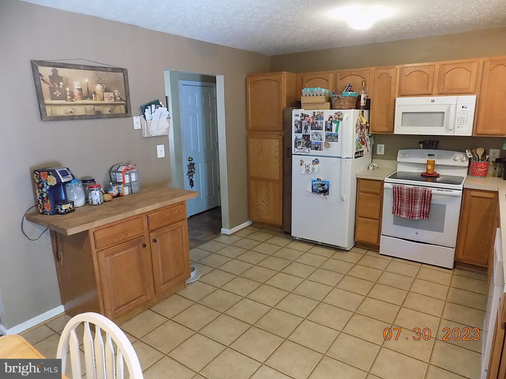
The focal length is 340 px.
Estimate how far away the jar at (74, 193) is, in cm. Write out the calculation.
Endpoints: (72, 179), (78, 207)
True span: about 23.9 cm
Span in the image = sqrt((78 - 72)^2 + (207 - 179)^2) = 29 px
Depth = focal length * true span / span in the image = 340 * 23.9 / 29 = 280.2 cm
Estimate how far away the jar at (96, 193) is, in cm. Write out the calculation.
Endpoints: (95, 183), (95, 205)
True span: about 18.2 cm
Span in the image = 205 - 183 = 22 px
Depth = focal length * true span / span in the image = 340 * 18.2 / 22 = 281.3 cm
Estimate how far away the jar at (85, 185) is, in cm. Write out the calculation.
Endpoints: (82, 178), (88, 201)
True span: about 20.2 cm
Span in the image = sqrt((88 - 82)^2 + (201 - 178)^2) = 24 px
Depth = focal length * true span / span in the image = 340 * 20.2 / 24 = 286.2 cm
